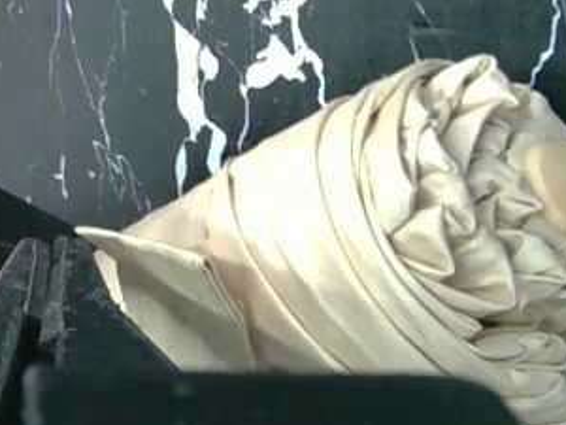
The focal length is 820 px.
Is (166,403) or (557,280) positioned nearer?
(166,403)

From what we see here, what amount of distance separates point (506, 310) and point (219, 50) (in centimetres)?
10.5

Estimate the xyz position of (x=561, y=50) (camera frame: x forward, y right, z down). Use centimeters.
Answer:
(15.1, 4.6, -2.8)

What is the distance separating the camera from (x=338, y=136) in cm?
13.9

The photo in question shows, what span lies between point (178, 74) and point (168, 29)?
13mm

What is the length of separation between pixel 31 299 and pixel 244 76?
0.11m

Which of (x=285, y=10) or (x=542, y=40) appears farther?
(x=285, y=10)

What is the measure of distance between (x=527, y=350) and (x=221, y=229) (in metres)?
0.05

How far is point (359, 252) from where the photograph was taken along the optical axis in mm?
133

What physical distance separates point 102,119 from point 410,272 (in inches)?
5.87

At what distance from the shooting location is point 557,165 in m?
0.14

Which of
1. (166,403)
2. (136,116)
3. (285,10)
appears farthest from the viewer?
(136,116)

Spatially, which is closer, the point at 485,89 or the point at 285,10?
the point at 485,89

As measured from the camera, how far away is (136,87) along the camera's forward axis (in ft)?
0.78

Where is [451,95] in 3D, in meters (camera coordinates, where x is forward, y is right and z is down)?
(0.140, 0.026, -0.019)

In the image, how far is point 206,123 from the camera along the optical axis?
22.0 cm

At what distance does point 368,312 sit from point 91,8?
153 millimetres

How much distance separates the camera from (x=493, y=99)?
14.0 cm

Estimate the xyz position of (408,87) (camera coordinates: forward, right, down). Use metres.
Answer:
(0.140, 0.020, -0.020)

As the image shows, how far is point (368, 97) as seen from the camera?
14.1 cm

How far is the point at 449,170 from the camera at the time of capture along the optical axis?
0.13m

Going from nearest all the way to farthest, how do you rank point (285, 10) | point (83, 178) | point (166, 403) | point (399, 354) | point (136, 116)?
1. point (166, 403)
2. point (399, 354)
3. point (285, 10)
4. point (136, 116)
5. point (83, 178)

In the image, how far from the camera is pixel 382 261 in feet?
0.43
